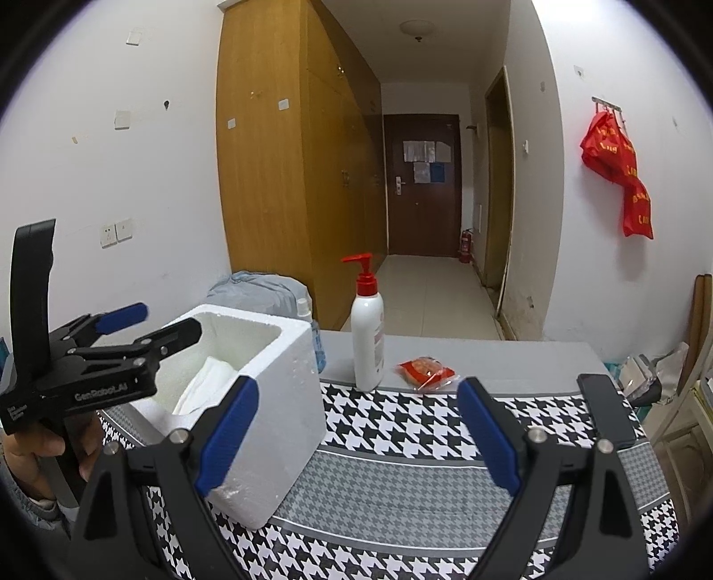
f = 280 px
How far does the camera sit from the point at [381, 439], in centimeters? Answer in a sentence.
In this image, the depth of the point at [381, 439] is roughly 31.2 cm.
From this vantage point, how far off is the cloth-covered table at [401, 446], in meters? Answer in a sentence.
In camera coordinates, the cloth-covered table at [401, 446] has a depth of 0.299 m.
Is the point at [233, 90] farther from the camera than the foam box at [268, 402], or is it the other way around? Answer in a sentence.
Given the point at [233, 90] and the foam box at [268, 402], the farther one from the lens is the point at [233, 90].
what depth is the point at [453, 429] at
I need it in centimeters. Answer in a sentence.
The estimated depth of the point at [453, 429] from the camera is 31.4 cm.
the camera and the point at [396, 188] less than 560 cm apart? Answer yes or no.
Yes.
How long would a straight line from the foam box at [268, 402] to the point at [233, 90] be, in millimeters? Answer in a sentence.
A straight line from the foam box at [268, 402] to the point at [233, 90] would be 1752 mm long.
